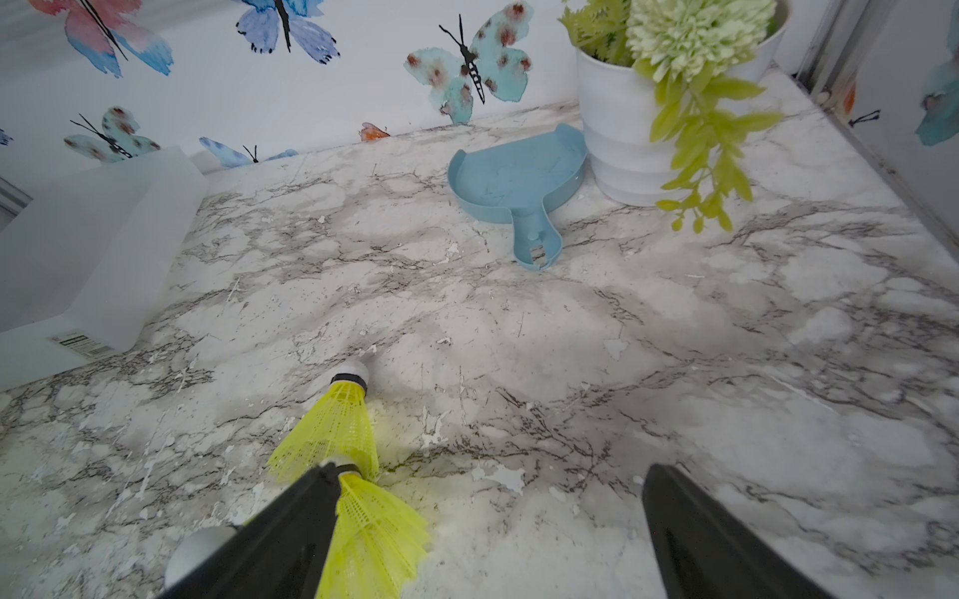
* **the shuttlecock at 337,424 side relative to gripper (left/right):** left
* **the white flower pot at 623,145/the blue dustpan at 519,175 closer to jaws:** white flower pot
* **fingertip approach offset of the shuttlecock at 337,424 (cm):** 8.0
